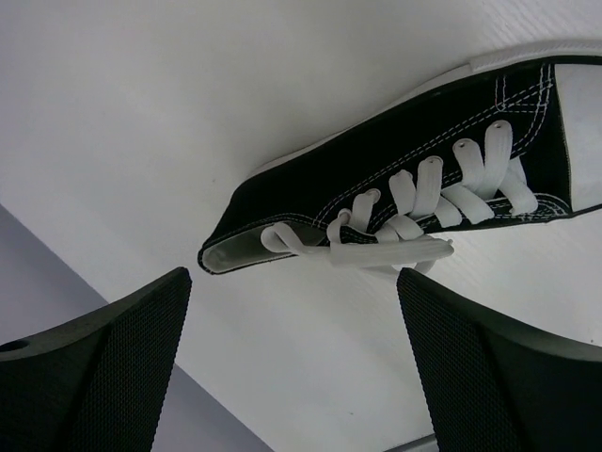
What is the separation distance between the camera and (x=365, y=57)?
0.22 meters

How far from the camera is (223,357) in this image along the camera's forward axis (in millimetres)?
397

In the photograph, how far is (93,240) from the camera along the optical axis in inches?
15.39

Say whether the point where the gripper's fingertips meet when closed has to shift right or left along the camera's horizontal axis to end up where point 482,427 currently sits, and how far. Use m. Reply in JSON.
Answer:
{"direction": "right", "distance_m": 0.044}

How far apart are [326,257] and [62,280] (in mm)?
384

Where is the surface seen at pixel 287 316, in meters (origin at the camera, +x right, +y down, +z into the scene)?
(-0.013, 0.080, 0.335)

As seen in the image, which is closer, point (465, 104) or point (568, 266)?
point (465, 104)

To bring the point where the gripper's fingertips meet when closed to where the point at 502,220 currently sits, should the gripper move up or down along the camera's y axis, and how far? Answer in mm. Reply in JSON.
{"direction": "up", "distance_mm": 22}

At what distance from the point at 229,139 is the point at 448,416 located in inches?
9.14

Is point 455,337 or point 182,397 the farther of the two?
point 182,397

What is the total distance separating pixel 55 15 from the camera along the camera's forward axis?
28.5cm

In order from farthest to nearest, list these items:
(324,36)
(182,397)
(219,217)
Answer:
(182,397) → (219,217) → (324,36)

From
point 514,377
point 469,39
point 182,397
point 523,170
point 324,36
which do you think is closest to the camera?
point 514,377

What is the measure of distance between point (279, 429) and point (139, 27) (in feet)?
1.37

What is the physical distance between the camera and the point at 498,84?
0.17 m

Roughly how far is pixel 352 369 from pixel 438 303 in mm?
253

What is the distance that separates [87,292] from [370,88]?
1.316ft

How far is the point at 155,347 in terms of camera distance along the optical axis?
0.11m

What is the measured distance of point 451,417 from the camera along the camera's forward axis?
0.10 metres

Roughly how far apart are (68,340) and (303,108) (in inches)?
8.07

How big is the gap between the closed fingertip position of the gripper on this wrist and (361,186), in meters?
0.07

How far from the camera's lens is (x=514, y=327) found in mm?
86

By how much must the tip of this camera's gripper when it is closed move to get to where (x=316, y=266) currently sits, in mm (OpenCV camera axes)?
(15, 13, 149)

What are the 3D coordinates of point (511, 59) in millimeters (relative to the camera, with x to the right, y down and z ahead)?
(109, -88, 190)

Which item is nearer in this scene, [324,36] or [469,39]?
[469,39]

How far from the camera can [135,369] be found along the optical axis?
0.314 feet

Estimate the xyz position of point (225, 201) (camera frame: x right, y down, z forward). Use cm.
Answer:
(-6.3, -2.1, 30.4)
